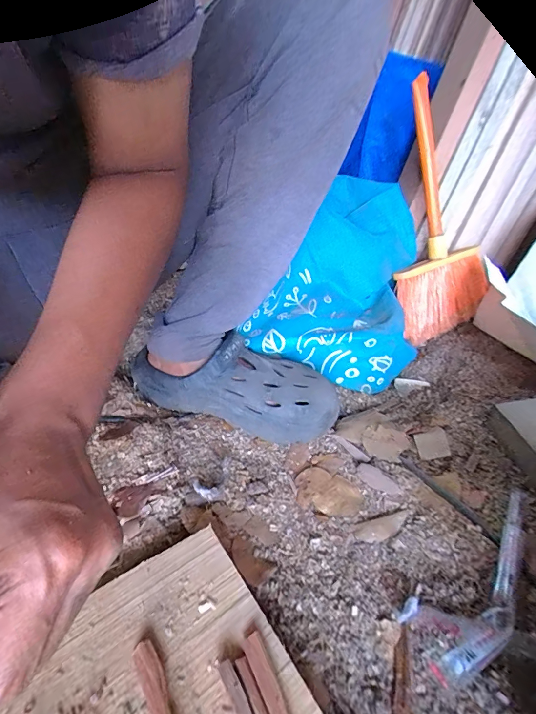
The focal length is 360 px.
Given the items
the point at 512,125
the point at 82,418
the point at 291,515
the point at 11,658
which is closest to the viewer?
the point at 11,658

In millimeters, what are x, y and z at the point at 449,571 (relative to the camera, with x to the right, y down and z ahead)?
(161, 191, 317)

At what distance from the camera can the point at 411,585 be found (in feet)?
1.006

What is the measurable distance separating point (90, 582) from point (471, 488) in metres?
0.373

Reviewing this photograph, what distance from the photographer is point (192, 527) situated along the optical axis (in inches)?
12.58

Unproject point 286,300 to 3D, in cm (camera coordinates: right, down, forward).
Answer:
(2.8, -8.8, 55.5)

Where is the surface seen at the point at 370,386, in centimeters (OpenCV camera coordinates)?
(14.9, 4.2, 51.8)

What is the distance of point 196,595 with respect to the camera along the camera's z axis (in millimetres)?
267

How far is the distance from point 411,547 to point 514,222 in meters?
0.608

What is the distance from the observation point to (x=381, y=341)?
490 mm

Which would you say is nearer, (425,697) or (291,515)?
(425,697)

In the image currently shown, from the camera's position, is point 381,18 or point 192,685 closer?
point 192,685

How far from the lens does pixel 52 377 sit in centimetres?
20.7

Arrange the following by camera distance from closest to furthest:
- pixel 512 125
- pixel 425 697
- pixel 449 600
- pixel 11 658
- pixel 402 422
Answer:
pixel 11 658 < pixel 425 697 < pixel 449 600 < pixel 402 422 < pixel 512 125

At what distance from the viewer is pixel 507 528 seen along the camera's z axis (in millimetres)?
337

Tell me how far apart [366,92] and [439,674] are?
0.499m

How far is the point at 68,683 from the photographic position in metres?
0.222

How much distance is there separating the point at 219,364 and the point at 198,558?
0.198 m

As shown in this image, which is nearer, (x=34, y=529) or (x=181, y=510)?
(x=34, y=529)

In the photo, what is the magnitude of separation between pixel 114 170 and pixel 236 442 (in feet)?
1.006

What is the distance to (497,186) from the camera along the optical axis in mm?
631

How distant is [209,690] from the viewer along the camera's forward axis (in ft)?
0.734

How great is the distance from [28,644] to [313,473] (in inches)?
11.77
